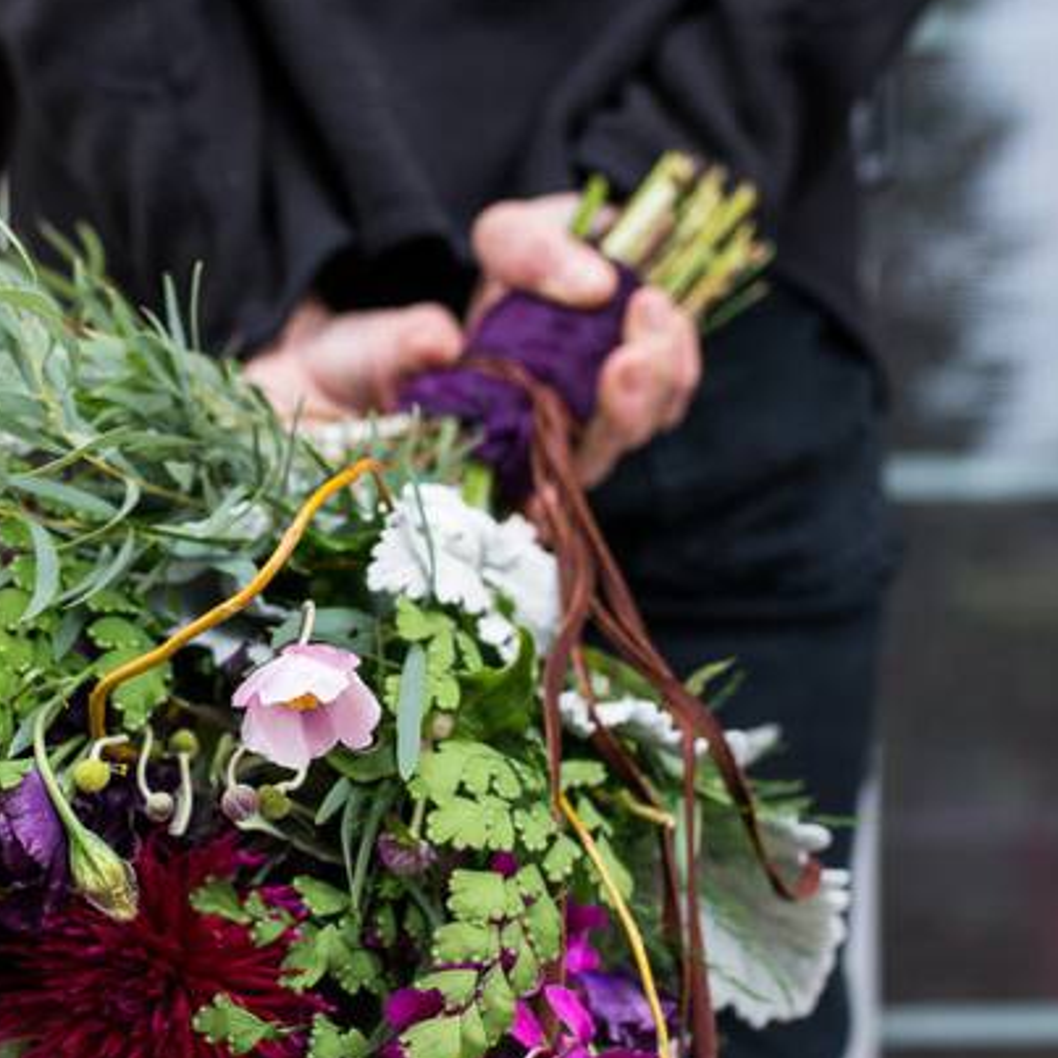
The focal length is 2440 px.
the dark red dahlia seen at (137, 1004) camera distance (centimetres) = 84
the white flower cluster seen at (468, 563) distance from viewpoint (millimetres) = 912
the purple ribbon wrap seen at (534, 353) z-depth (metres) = 1.06
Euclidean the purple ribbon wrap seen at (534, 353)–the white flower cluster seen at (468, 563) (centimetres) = 18
